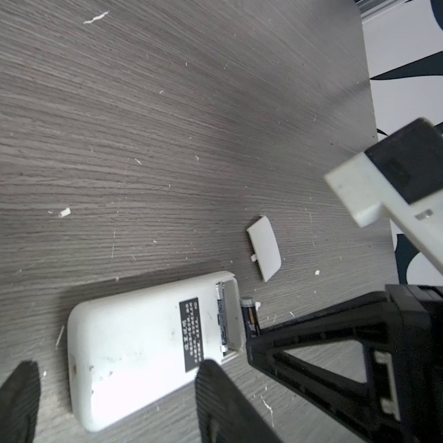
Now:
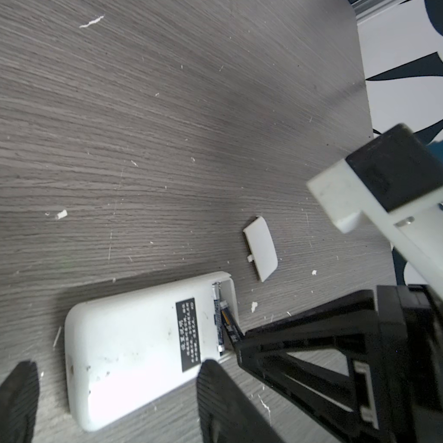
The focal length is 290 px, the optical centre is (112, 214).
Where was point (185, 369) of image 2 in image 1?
[188, 369]
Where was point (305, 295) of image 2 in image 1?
[308, 295]
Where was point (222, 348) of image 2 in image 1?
[226, 348]
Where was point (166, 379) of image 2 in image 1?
[169, 378]
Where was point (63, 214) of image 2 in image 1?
[67, 212]
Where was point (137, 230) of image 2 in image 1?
[140, 228]
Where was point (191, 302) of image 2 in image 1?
[195, 301]
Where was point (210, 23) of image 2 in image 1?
[215, 20]
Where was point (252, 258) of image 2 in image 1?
[255, 257]
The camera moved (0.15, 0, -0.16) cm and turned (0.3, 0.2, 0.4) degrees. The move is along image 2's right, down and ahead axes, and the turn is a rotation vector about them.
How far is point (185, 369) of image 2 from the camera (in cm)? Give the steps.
In image 1: (188, 369)
Lens distortion: small, but non-square pixels can throw off triangulation
Depth by eye: about 16.6 cm
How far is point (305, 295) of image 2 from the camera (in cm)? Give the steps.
In image 1: (308, 295)
Lens distortion: small, but non-square pixels can throw off triangulation
Depth by eye: about 31.4 cm
